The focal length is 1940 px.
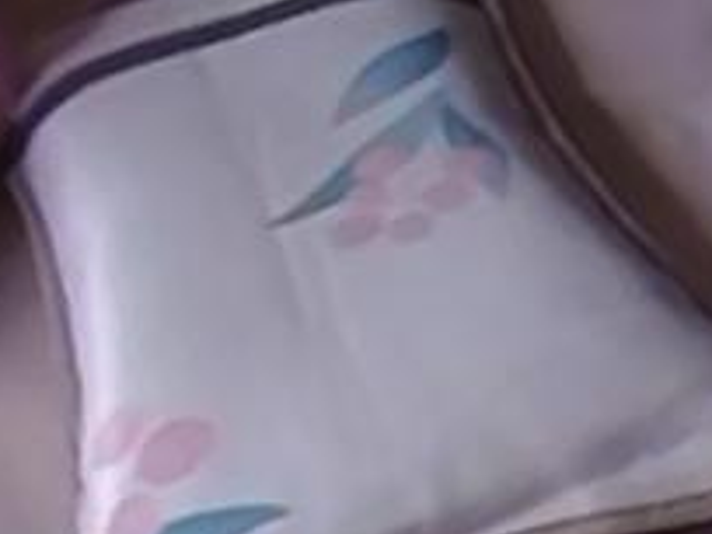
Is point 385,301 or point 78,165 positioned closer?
point 385,301

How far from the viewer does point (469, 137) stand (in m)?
0.803

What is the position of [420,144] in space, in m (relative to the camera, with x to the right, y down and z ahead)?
(0.027, -0.050, 0.798)

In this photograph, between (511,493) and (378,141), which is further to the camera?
(378,141)

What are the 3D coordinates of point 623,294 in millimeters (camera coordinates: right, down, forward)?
(98, 10, 706)

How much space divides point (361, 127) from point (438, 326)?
146 millimetres

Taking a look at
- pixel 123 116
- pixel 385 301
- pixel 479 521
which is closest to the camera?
pixel 479 521

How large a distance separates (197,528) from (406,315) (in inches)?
4.47

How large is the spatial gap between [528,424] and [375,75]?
24.3 cm

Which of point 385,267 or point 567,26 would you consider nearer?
point 385,267

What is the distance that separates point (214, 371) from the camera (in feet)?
2.357

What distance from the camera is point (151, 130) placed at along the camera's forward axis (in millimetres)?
871

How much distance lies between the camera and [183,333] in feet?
2.440

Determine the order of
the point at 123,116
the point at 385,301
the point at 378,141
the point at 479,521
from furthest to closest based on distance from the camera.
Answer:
the point at 123,116 > the point at 378,141 > the point at 385,301 > the point at 479,521

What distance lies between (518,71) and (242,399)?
0.849 feet

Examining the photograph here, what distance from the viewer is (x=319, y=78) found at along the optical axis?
86.4 cm

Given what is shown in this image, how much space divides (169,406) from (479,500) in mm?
126

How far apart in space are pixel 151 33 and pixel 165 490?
0.334m

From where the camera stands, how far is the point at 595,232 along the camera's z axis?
747 millimetres

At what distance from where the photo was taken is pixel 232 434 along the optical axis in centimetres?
68.5

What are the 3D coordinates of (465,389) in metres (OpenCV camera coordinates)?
(0.038, 0.043, 0.679)

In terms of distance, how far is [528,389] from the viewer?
2.200 feet

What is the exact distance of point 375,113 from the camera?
83.1 cm
